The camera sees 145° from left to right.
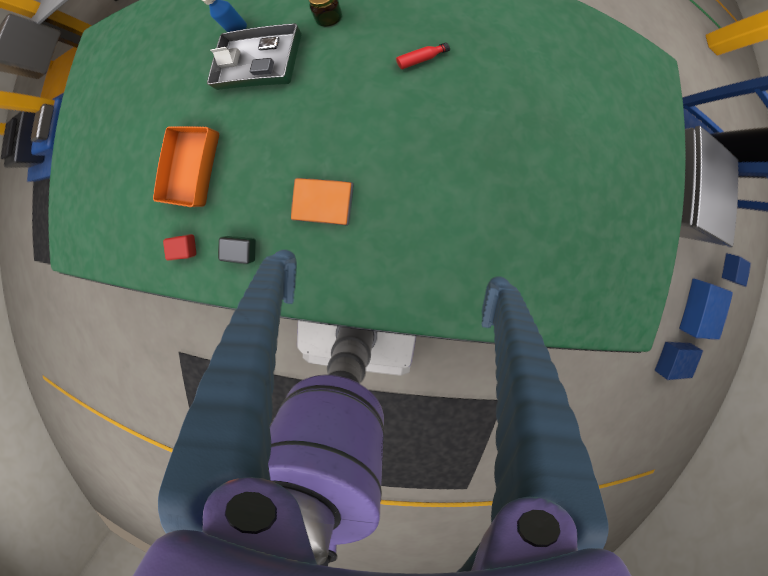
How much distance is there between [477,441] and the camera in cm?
182.4

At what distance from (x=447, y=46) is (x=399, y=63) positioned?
12.6cm

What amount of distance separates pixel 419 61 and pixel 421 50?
0.03 meters

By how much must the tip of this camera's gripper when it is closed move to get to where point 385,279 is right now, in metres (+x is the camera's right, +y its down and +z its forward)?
(-0.003, -0.017, 0.406)

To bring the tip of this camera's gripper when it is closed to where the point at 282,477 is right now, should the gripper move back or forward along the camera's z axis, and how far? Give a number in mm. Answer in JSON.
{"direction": "forward", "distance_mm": 147}

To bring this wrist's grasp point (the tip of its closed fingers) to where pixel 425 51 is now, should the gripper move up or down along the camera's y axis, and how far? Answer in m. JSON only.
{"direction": "up", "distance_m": 0.538}

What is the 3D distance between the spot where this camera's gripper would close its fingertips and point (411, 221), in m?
0.40

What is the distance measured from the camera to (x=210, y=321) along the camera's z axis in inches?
65.79

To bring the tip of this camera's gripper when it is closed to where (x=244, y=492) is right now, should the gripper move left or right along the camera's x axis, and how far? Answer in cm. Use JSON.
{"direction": "left", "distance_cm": 3.2}

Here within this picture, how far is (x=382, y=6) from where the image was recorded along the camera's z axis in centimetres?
53.6

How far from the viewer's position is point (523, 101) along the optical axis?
1.941 ft

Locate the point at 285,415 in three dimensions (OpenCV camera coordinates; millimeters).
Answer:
(-222, 287, 617)

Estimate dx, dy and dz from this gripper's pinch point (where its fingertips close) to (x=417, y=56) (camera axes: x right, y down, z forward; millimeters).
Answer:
(69, -524, 245)

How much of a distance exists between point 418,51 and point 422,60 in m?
0.02

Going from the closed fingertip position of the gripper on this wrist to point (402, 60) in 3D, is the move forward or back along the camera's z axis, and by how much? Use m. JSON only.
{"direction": "forward", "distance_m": 0.248}

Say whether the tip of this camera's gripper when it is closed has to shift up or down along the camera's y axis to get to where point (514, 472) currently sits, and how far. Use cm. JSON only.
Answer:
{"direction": "down", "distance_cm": 5.4}

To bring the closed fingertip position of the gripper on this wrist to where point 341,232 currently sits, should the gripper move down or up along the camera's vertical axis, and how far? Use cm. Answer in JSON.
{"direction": "up", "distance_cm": 12.5}

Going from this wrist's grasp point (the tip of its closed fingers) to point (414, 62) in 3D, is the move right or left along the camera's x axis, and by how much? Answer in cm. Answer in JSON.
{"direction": "right", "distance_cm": 6.3}

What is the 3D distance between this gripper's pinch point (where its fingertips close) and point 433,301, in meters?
0.43

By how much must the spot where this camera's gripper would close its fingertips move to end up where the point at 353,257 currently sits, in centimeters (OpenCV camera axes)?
(-7.8, -6.8, 39.6)
